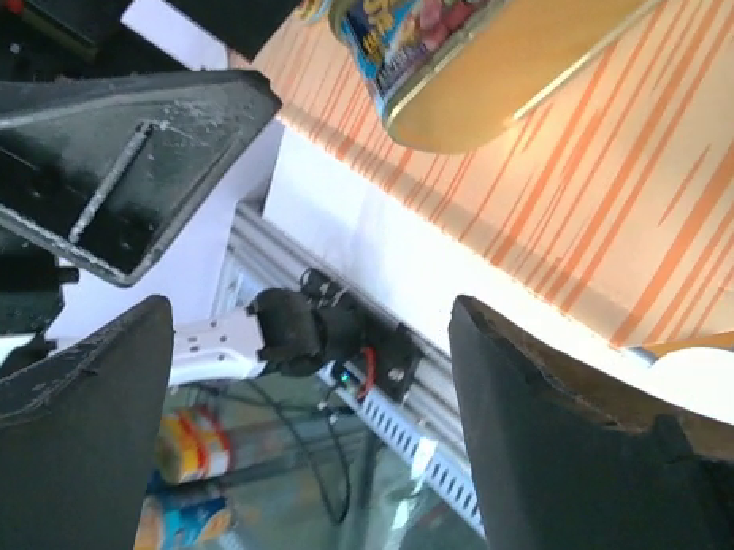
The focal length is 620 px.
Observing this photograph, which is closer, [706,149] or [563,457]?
[563,457]

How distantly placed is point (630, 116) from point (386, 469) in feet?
1.946

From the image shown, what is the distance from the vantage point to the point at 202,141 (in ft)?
0.519

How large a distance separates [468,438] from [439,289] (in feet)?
1.680

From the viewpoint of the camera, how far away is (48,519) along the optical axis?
7.7 centimetres

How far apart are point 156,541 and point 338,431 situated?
1.109 ft

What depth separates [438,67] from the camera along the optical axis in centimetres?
16.9

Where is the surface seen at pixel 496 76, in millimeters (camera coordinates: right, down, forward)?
(38, -58, 180)

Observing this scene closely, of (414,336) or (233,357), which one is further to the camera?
(414,336)

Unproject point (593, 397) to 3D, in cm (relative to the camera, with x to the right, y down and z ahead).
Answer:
(3.2, 1.7, 9.1)

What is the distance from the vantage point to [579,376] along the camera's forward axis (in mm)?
99

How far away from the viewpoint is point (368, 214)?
725 mm

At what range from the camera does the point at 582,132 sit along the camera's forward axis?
0.627ft

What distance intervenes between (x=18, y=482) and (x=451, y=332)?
0.102 m

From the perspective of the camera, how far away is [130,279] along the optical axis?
0.613 ft

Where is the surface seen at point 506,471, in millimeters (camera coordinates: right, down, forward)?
(24, 34, 111)

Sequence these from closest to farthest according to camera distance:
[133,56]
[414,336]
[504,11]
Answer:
[504,11]
[133,56]
[414,336]

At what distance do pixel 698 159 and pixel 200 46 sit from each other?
736mm

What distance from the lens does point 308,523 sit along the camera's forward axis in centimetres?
82.2

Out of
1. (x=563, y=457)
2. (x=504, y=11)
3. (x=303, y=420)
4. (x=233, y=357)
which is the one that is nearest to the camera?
(x=563, y=457)

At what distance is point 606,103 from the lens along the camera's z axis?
186 mm

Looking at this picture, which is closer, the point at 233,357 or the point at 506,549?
the point at 506,549

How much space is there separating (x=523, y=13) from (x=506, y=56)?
1.4 cm
